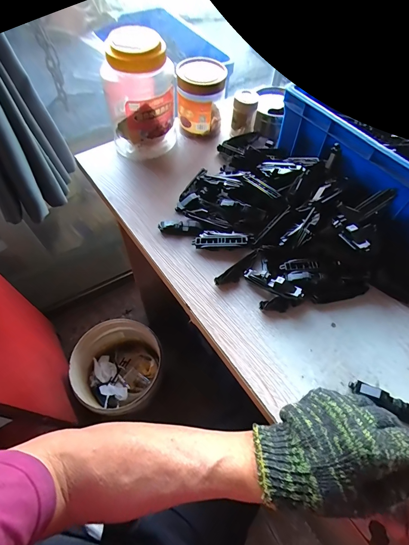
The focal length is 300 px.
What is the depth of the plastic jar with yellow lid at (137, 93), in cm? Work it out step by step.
Edge pixels: (127, 25), (154, 158)
Physical span ≈ 22.6 cm
Span in pixels = √((154 − 127)² + (158 − 25)²) = 136 px
Depth = focal length × physical span / span in pixels = 300 × 22.6 / 136 = 49.9 cm
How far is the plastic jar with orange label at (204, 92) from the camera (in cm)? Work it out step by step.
Edge pixels: (201, 57), (201, 136)
Physical span ≈ 14.6 cm
Span in pixels = 136 − 57 = 79 px
Depth = focal length × physical span / span in pixels = 300 × 14.6 / 79 = 55.4 cm
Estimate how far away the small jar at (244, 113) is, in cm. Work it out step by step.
Edge pixels: (247, 89), (242, 134)
Physical span ≈ 8.3 cm
Span in pixels = √((247 − 242)² + (134 − 89)²) = 45 px
Depth = focal length × physical span / span in pixels = 300 × 8.3 / 45 = 55.3 cm
